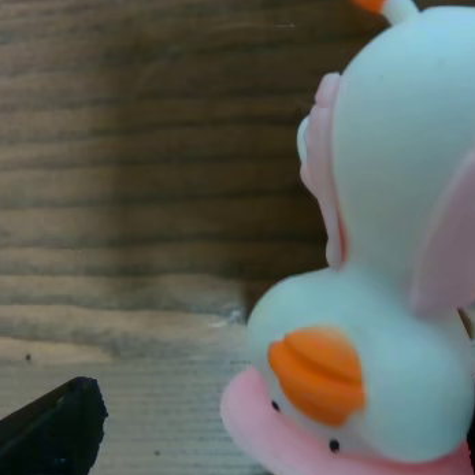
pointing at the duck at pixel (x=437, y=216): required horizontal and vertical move Right 2.8 centimetres; up 4.4 centimetres.
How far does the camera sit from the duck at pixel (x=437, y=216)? 7.4 centimetres.
